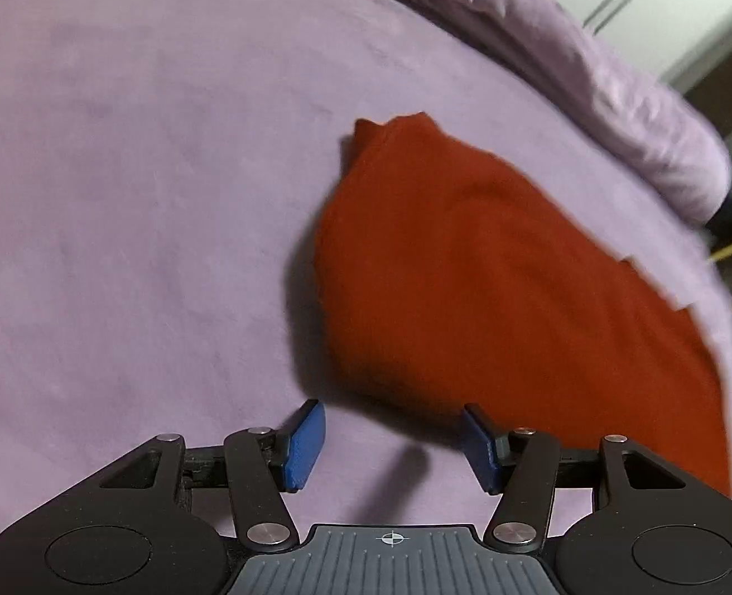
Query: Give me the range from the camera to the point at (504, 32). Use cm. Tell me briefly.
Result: The point at (504, 32) sits 59.0cm from the camera.
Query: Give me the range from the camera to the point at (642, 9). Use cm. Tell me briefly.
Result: The point at (642, 9) sits 129.7cm from the camera.
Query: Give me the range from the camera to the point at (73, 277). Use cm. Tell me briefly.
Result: The point at (73, 277) sits 14.3cm from the camera.
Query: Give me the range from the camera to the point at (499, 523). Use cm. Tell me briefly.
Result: The point at (499, 523) sits 6.1cm from the camera.
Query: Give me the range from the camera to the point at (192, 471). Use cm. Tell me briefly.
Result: The point at (192, 471) sits 8.9cm from the camera.
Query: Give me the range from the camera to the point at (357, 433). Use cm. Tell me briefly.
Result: The point at (357, 433) sits 17.2cm from the camera.
